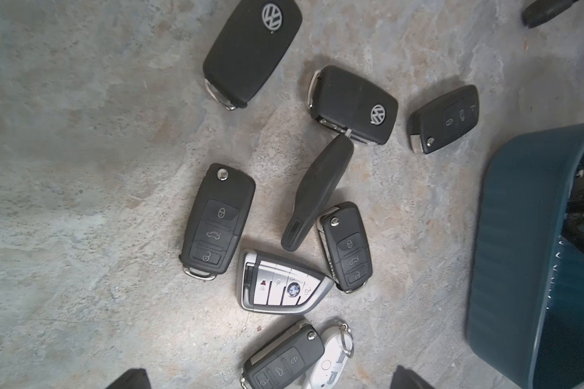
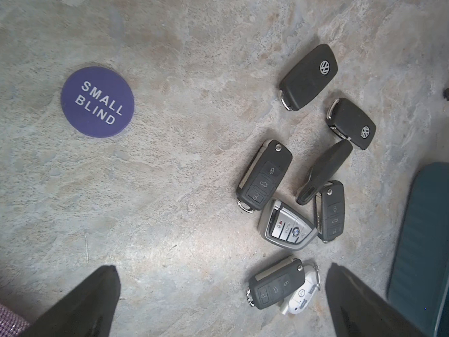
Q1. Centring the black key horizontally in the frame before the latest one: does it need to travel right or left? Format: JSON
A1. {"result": "left"}

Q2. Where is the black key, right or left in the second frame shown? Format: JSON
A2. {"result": "right"}

